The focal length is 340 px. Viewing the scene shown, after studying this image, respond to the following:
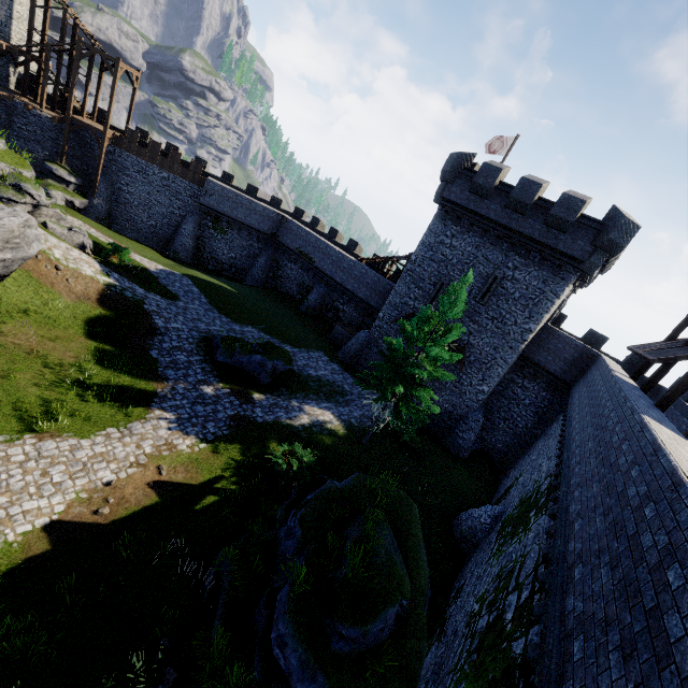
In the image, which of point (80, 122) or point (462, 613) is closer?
point (462, 613)

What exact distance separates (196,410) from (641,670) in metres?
15.9

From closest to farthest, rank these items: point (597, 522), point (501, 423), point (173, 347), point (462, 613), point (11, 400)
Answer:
point (597, 522), point (462, 613), point (11, 400), point (173, 347), point (501, 423)

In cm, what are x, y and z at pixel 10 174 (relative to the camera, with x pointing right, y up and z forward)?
(-1760, 893, 1814)

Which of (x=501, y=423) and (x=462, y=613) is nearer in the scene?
(x=462, y=613)

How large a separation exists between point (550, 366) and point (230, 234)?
1281 inches

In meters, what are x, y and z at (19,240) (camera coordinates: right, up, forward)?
(-11.03, 3.53, 11.71)

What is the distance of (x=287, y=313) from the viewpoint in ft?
104

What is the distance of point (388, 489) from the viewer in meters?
14.2

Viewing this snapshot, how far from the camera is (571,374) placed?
22297 mm

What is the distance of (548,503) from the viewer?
11.2 m

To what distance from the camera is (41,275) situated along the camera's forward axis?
15938mm

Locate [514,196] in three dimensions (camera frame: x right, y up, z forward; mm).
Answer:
(10185, 8835, 20562)

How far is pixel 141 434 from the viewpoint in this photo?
13508 millimetres

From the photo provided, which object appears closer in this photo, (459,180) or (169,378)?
(169,378)

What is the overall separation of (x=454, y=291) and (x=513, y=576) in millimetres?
11009

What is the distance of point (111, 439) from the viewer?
12.8 m

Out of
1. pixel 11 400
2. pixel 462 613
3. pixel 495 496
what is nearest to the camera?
pixel 462 613

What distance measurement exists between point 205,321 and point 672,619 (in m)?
23.3

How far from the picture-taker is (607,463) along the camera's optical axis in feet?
24.7

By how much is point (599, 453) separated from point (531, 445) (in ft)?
56.1

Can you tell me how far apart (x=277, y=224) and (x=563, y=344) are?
2872 centimetres

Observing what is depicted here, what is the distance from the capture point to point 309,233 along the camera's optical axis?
3456 cm
